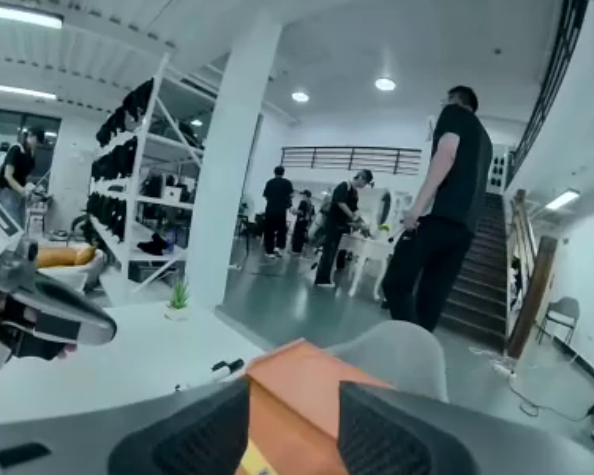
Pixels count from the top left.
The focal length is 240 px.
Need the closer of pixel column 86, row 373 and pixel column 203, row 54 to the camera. Pixel column 86, row 373.
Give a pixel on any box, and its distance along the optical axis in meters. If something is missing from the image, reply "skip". column 302, row 407, 0.25 meters
